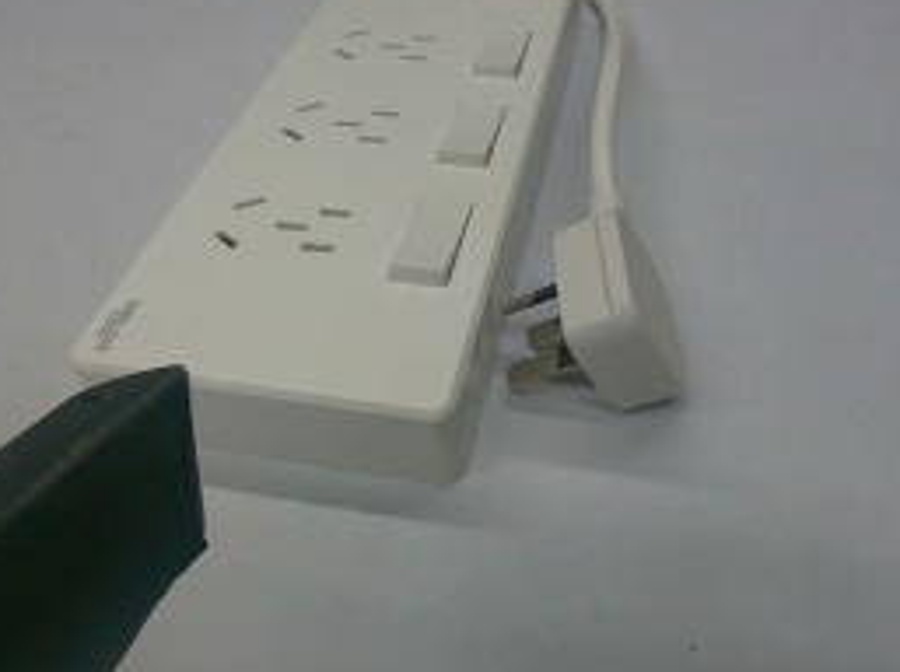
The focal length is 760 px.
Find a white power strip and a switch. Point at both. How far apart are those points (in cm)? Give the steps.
White power strip: at (313, 285), depth ≈ 17.4 cm
Switch: at (421, 264), depth ≈ 17.3 cm
Offset across the image ≈ 2.5 cm
Depth offset = 17.4 − 17.3 = 0.1 cm
Distance = √(offset across the image² + depth offset²) = √(2.5² + 0.1²) = 2.5 cm
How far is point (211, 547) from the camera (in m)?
0.159
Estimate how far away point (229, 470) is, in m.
0.172
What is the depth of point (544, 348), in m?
0.186
